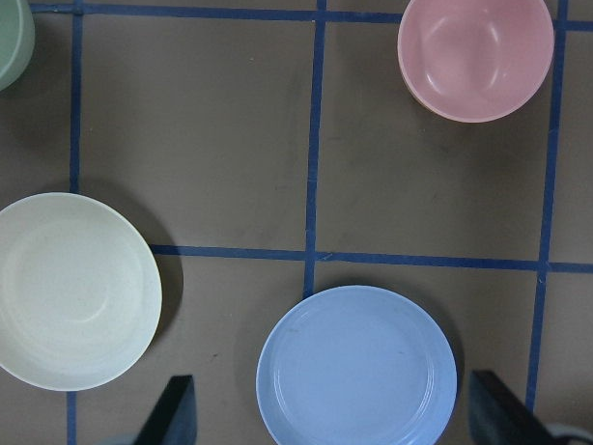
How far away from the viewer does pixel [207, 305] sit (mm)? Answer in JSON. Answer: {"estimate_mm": 469}
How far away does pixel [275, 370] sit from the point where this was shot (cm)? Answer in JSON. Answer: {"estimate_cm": 47}
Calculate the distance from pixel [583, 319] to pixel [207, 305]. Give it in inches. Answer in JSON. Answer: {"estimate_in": 15}
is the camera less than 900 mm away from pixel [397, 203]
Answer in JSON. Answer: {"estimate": true}
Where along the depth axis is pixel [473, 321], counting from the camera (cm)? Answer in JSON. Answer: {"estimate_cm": 46}
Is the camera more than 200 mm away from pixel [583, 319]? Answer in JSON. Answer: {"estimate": true}
